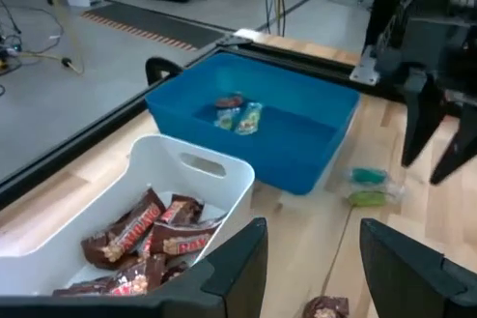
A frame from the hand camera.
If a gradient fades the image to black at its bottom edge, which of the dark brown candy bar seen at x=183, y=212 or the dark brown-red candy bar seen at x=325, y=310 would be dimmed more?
the dark brown-red candy bar
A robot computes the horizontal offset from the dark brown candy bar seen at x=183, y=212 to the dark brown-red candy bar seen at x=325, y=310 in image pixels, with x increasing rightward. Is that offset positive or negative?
positive
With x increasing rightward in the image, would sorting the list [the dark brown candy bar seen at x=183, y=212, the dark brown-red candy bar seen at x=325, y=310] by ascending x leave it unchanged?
yes
